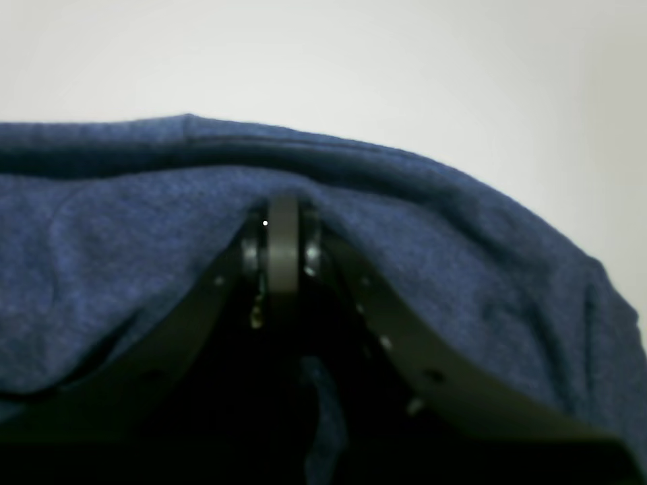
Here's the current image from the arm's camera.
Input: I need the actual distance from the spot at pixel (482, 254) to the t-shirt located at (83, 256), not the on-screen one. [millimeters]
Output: Around 125 mm
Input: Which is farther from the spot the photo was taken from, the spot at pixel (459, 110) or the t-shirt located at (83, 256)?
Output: The spot at pixel (459, 110)
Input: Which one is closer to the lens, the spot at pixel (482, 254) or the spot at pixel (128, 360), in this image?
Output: The spot at pixel (128, 360)
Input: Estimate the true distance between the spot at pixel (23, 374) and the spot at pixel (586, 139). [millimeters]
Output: Around 201 mm
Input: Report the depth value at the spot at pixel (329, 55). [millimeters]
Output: Around 129 mm
